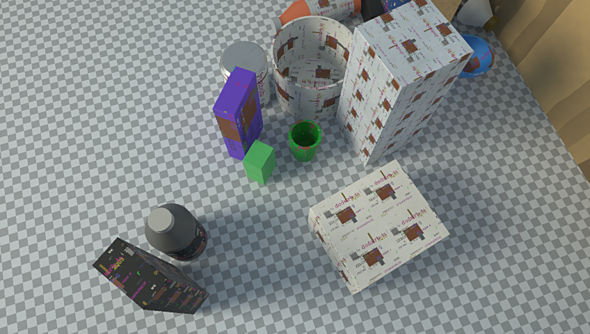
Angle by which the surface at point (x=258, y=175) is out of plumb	0 deg
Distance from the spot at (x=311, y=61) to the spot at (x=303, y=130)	0.166 metres
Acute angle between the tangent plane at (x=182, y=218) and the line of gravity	36 deg
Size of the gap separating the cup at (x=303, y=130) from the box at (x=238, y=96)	0.056 metres
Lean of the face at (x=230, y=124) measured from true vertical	0 deg
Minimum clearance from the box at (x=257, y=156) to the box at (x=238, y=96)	0.013 metres
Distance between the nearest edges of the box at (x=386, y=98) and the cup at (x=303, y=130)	0.050 metres
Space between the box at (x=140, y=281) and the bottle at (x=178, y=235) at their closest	0.008 metres
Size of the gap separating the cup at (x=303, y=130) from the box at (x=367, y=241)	0.083 metres
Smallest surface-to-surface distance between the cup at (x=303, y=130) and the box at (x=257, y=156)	0.028 metres
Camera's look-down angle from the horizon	69 deg
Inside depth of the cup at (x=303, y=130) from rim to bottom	0.062 metres
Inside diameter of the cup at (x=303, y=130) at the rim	0.043 metres
